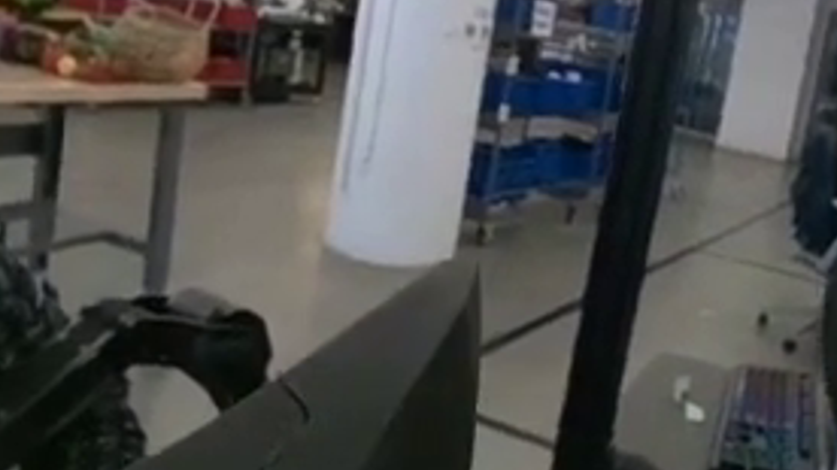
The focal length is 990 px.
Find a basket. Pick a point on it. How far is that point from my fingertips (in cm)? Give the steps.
Where the fingertips would meet: pixel (657, 297), depth ≈ 10.9 cm
Basket: pixel (156, 37), depth ≈ 328.9 cm
Forward = object depth - fingertip depth = 328.9 - 10.9 = 318.0 cm
Right of the fingertips ≈ -136.7 cm
Down from the fingertips ≈ -32.5 cm
Total distance = √(forward² + right² + down²) = √(318.0² + (-136.7)² + (-32.5)²) = 347.7 cm
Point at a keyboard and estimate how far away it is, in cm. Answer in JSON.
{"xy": [774, 447], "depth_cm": 137.1}
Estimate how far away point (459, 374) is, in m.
0.090
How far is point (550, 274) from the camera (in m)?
5.326
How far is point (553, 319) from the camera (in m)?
4.679
